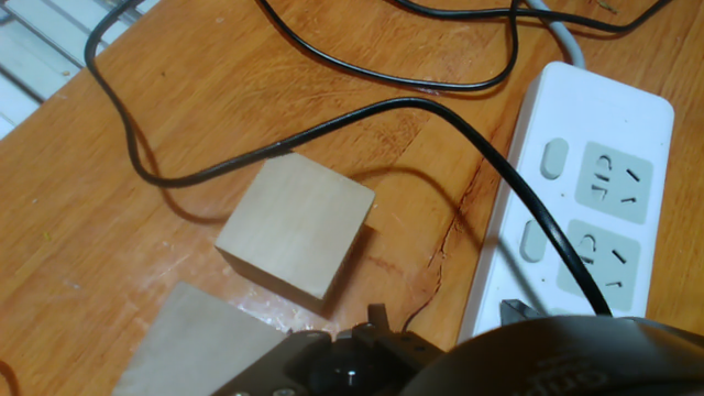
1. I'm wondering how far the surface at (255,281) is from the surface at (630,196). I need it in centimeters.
18.1 cm.
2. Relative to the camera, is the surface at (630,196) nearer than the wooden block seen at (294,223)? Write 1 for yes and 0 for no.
0
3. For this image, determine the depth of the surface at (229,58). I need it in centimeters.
28.0 cm.
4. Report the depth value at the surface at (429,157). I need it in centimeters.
26.9 cm.
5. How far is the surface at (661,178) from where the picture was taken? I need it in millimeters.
242 mm.
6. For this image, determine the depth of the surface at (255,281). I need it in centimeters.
23.2 cm.
